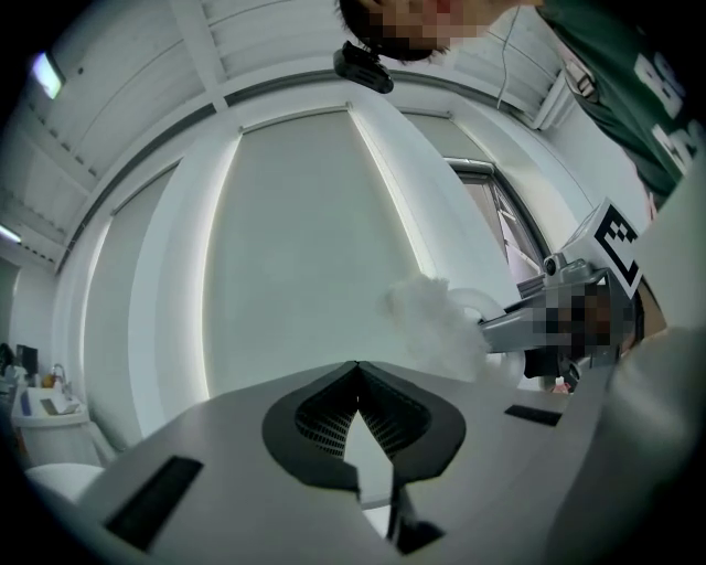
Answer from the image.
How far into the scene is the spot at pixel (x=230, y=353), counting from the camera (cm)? 41.7 cm
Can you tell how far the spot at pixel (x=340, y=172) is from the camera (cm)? 61.3 cm
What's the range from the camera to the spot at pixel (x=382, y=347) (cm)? 42.1 cm
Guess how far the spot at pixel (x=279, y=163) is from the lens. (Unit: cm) 64.8 cm
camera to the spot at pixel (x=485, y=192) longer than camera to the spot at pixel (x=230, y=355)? Yes
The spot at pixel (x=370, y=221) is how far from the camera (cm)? 53.6 cm
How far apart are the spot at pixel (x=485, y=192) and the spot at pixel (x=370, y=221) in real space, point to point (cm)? 92.4 cm
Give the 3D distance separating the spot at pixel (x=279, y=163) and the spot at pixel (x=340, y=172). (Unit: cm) 31.2 cm
